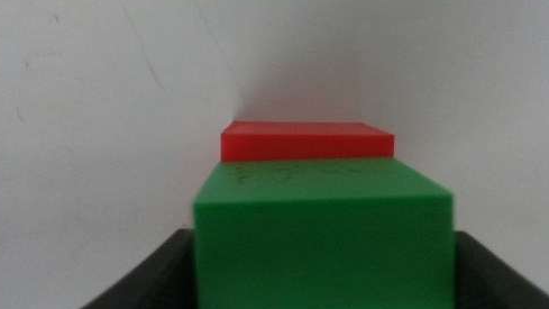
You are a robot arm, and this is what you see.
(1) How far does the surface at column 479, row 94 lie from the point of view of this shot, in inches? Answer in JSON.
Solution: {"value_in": 7.5}
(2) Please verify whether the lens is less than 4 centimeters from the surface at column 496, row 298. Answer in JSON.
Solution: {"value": false}
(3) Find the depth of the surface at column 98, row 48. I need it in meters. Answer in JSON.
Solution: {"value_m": 0.183}
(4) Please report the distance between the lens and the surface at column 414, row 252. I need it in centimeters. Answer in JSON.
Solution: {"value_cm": 9.7}
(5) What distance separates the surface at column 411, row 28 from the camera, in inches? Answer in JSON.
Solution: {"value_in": 7.3}
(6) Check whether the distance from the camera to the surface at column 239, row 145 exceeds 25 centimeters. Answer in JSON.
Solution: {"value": false}
